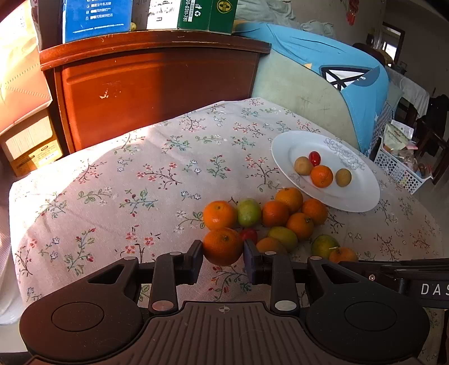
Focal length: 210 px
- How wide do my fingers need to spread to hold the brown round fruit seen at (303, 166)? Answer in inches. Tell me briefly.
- Width-wise, the brown round fruit seen at (303, 166) comes in at 1.1 inches.
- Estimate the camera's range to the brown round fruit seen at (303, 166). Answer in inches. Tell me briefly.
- The camera is separated from the brown round fruit seen at (303, 166) by 11.0 inches.
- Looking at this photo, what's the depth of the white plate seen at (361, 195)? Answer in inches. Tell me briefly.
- Measured from the camera, the white plate seen at (361, 195) is 11.0 inches away.
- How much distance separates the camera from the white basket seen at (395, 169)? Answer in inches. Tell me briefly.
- The white basket seen at (395, 169) is at a depth of 37.5 inches.
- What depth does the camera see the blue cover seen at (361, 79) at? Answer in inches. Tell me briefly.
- The distance from the camera to the blue cover seen at (361, 79) is 12.5 inches.
